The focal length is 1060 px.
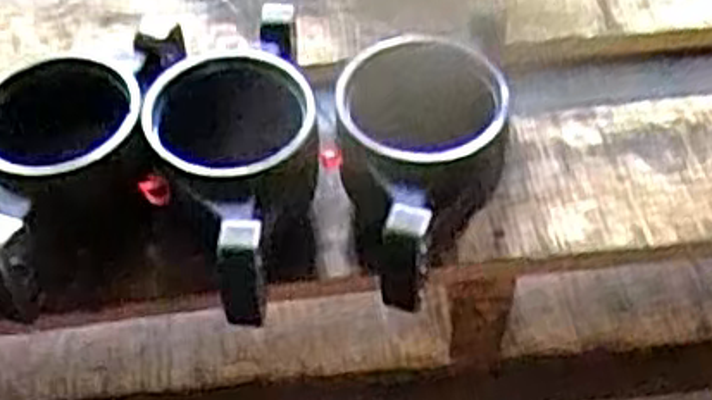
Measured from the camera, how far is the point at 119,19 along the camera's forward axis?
3.051ft

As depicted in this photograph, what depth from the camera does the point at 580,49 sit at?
0.917 metres

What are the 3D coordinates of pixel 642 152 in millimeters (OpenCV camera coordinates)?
(216, -36, 810)

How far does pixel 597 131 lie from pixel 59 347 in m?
0.441

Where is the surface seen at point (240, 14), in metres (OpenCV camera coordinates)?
(-0.105, -0.169, 0.959)

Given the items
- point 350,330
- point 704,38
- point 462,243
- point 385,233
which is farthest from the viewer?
point 704,38

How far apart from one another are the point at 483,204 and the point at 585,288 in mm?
140

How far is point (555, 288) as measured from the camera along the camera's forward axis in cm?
83.2

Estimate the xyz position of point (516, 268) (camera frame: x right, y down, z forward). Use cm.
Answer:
(11.5, 4.9, 76.8)

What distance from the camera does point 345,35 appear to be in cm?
93.2

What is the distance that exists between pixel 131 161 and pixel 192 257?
8.0 cm

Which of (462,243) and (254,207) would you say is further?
(462,243)

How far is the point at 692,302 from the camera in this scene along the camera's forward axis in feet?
2.767

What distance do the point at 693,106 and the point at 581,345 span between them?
0.689 feet

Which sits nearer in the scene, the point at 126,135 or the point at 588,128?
the point at 126,135

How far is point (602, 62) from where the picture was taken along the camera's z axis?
3.243 feet

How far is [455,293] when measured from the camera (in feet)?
2.555

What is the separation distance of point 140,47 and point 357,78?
160 mm

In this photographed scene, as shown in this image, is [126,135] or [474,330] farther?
[474,330]

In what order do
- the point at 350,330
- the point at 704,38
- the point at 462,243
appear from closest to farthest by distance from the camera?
1. the point at 462,243
2. the point at 350,330
3. the point at 704,38

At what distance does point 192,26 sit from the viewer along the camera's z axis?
3.038 ft

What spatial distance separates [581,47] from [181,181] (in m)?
0.400

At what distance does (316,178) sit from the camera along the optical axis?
771 mm
